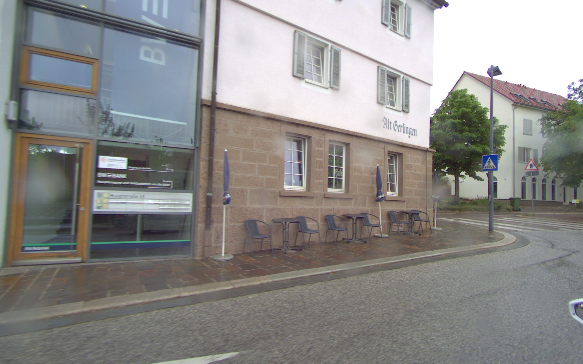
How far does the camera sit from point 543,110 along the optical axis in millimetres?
34286

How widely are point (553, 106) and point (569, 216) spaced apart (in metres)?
25.7

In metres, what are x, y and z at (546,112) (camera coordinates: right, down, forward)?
(23.75, -6.53, 28.14)

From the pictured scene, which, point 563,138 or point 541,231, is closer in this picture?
point 541,231

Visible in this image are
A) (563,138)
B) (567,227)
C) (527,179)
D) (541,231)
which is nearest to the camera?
(541,231)

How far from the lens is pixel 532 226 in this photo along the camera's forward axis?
12.3 m

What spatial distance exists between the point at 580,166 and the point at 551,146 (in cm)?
298

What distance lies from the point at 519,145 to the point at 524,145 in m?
1.41

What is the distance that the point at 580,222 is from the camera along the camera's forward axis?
13901 mm

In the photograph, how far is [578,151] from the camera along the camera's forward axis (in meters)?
18.0

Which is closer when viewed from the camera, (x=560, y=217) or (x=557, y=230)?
(x=557, y=230)

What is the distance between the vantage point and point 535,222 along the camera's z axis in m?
13.8

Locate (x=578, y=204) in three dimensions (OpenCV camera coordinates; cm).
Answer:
(2438, 169, 2558)

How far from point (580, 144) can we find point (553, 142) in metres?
1.18

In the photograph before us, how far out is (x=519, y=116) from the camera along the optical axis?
1282 inches

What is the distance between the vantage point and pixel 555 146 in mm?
17879

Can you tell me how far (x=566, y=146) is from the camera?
54.9ft

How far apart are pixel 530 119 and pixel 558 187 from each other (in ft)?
28.6

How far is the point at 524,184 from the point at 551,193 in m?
5.26

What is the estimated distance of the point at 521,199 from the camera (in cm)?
3227

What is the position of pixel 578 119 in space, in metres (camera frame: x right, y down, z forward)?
(14.98, -3.30, 15.71)

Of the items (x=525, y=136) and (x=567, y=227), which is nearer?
(x=567, y=227)

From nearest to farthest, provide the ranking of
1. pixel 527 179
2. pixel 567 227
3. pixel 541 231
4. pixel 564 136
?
pixel 541 231
pixel 567 227
pixel 564 136
pixel 527 179
